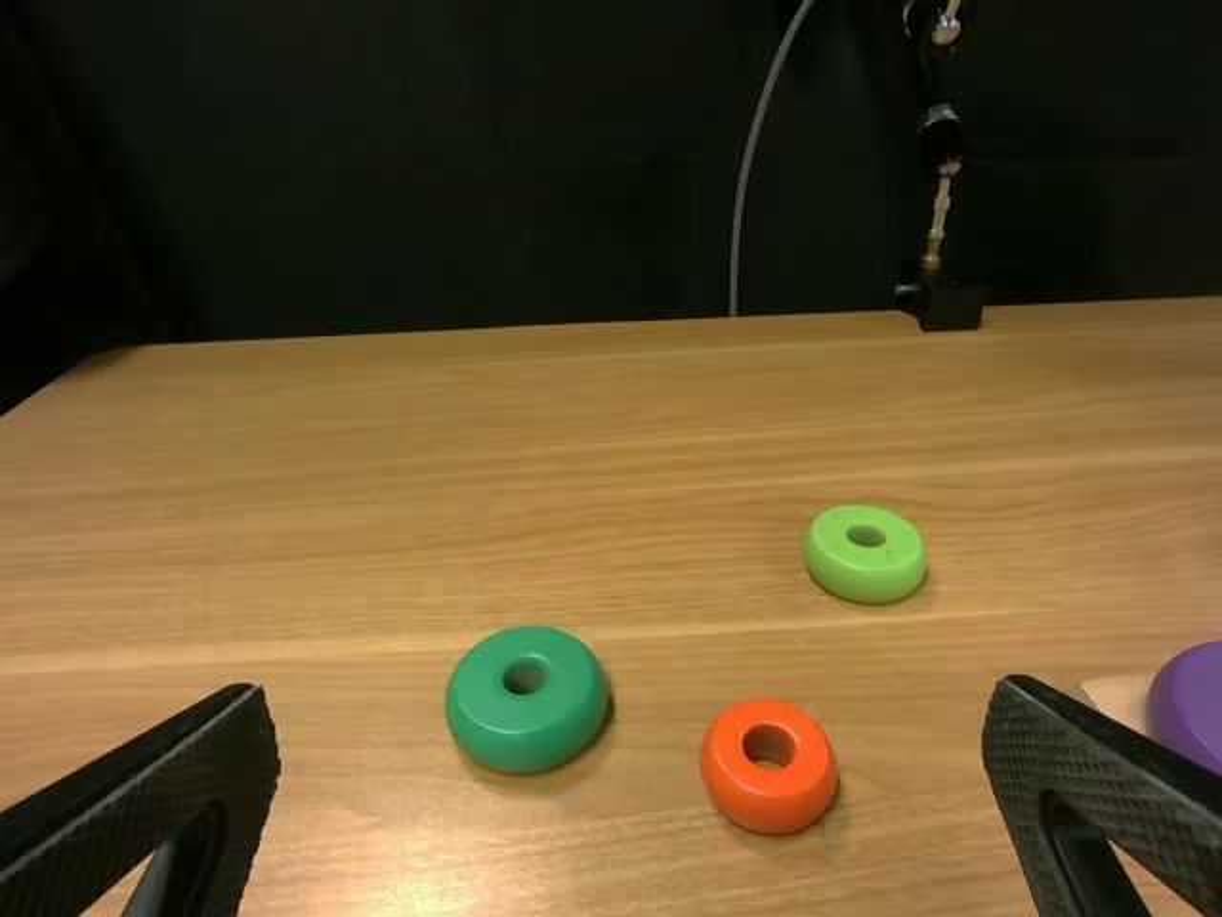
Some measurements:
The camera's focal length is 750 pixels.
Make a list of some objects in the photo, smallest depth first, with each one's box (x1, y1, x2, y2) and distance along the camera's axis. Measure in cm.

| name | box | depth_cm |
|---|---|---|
| orange ring | [701, 699, 838, 835] | 24.8 |
| dark green ring | [445, 627, 607, 774] | 25.7 |

